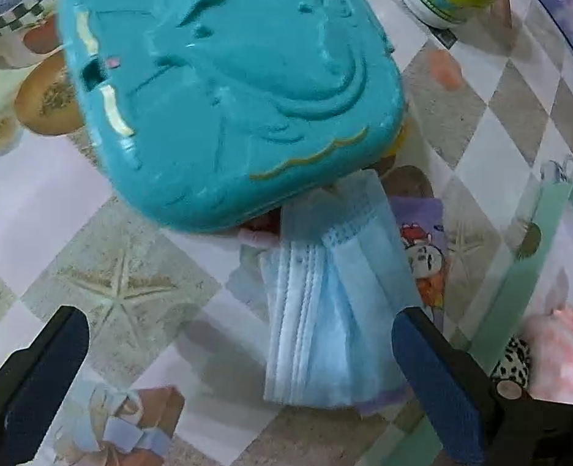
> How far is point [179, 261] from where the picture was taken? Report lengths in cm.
about 15.2 cm
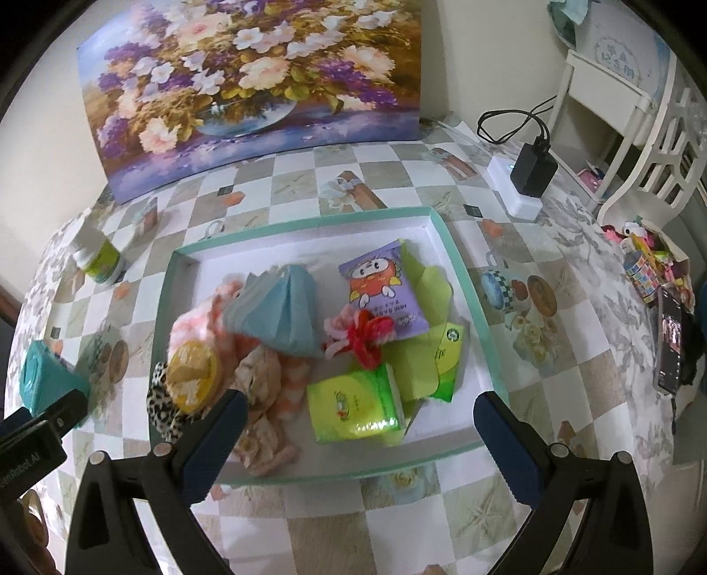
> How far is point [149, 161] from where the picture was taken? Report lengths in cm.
about 31.1 cm
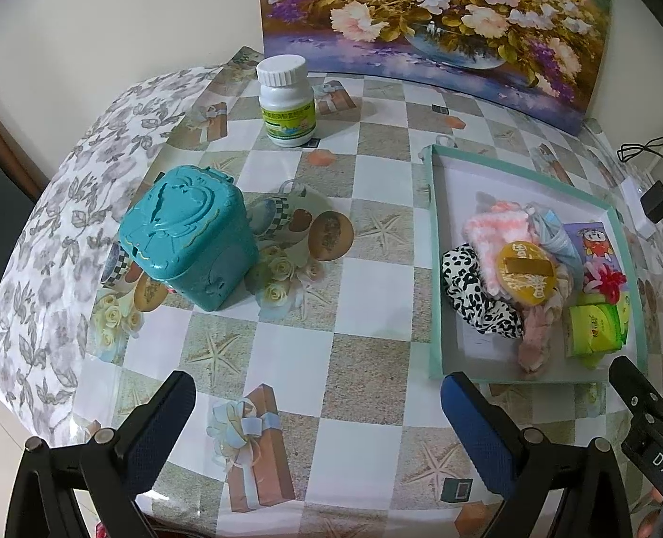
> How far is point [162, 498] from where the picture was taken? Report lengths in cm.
about 14.8 cm
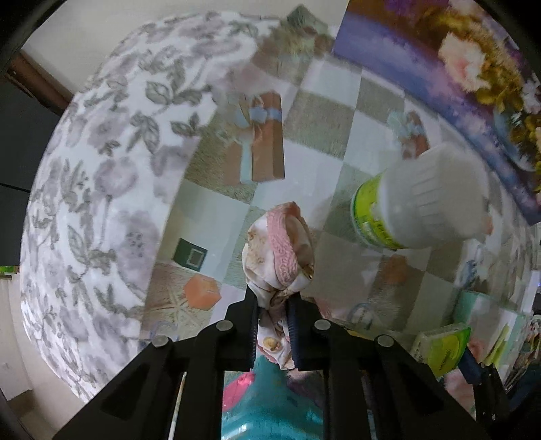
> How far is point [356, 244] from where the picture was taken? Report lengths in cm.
about 16.4 cm
